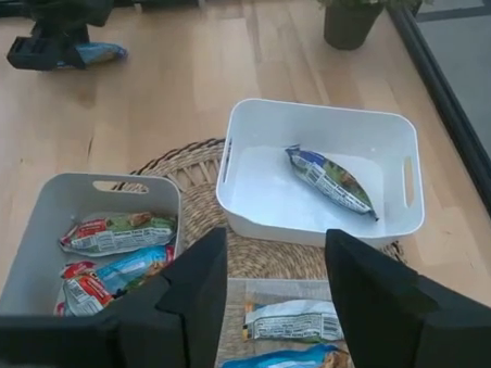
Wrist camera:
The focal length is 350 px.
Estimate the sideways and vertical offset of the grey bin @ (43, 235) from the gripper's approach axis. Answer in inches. 8in to the left, 4in down
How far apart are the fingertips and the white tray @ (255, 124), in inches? 13in
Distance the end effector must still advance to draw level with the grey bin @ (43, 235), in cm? 21cm
